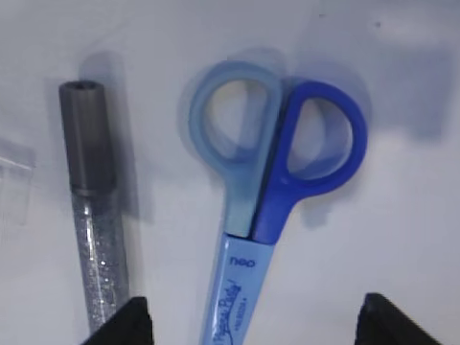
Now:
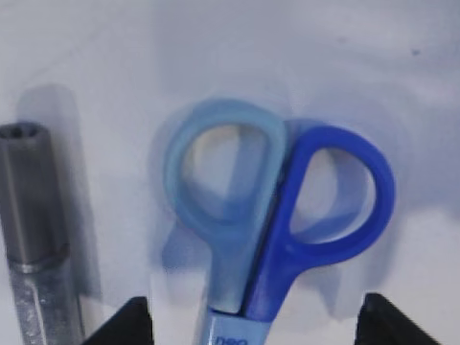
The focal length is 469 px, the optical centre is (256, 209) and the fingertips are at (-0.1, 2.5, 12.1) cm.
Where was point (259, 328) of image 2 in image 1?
[265, 249]
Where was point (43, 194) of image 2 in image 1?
[98, 135]
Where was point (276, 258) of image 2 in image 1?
[277, 191]
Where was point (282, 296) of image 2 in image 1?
[282, 223]
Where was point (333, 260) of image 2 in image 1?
[321, 190]
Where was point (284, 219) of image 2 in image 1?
[281, 160]
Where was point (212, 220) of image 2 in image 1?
[226, 160]
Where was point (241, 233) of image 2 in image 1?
[248, 170]
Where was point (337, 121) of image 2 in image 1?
[322, 78]
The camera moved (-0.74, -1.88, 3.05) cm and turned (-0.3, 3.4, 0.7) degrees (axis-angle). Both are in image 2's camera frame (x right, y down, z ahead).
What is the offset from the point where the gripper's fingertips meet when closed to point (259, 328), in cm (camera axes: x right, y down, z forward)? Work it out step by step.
Match in image 1: (265, 249)
Lens distortion: small
With the camera's turn undone = (265, 249) rotated by (0.3, -3.4, -0.7) degrees = (238, 247)
Shift in y = 247 − 328 = -81 px
Pixels from centre = 247 − 209 = 38 px
Depth = (focal length × move down − pixels from centre × move ahead) / shift = (469 × (-1.88) − 38 × 3.05) / (-81) = (-881.72 − 115.9) / (-81) = -997.62 / (-81) = 12.3 cm
Right of the camera = (x − centre x) × depth / focal length = (259 − 256) × 12.3 / 469 = 0.1 cm
Down from the camera = (y − centre y) × depth / focal length = (328 − 209) × 12.3 / 469 = 3.1 cm
From the fingertips = (right, down, depth) − fingertips = (0.1, 3.1, 12.3) − (-0.1, 2.5, 12.1) = (0.2, 0.6, 0.2) cm
Would the fingertips close on that exact spot? yes
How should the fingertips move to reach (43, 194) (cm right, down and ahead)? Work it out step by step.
Match in image 1: (98, 135)
Lens distortion: small
With the camera's turn undone = (98, 135) rotated by (0.3, -3.4, -0.7) degrees = (65, 133)
Shift in y = 133 − 194 = -61 px
Pixels from centre = 133 − 209 = -76 px
Depth = (focal length × move down − pixels from centre × move ahead) / shift = (469 × (-1.88) − (-76) × 3.05) / (-61) = (-881.72 − (-231.8)) / (-61) = -649.92 / (-61) = 10.7 cm
Right of the camera = (x − centre x) × depth / focal length = (43 − 256) × 10.7 / 469 = -4.9 cm
Down from the camera = (y − centre y) × depth / focal length = (194 − 209) × 10.7 / 469 = -0.3 cm
From the fingertips = (right, down, depth) − fingertips = (-4.9, -0.3, 10.7) − (-0.1, 2.5, 12.1) = (-4.8, -2.8, -1.4) cm
Would the fingertips close on that exact spot? no
